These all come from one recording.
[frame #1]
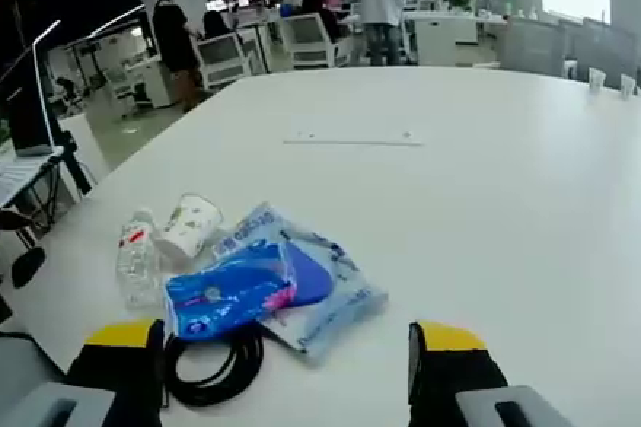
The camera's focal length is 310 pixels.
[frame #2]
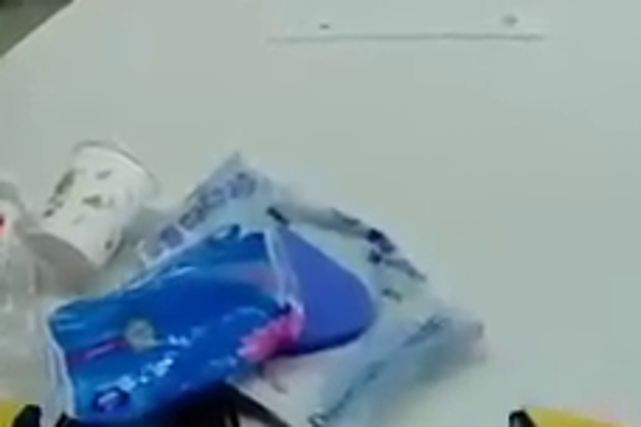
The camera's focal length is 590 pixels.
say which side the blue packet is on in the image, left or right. left
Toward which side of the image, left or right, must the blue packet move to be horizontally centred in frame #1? right
